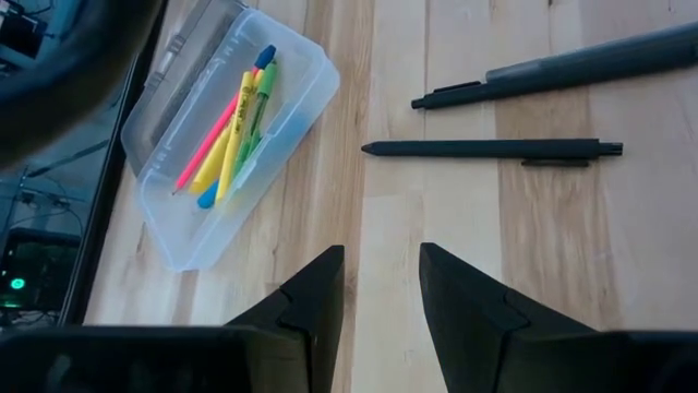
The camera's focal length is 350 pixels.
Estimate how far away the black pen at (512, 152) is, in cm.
19.0
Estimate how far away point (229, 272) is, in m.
0.299
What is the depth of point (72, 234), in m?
2.452
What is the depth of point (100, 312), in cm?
41.3
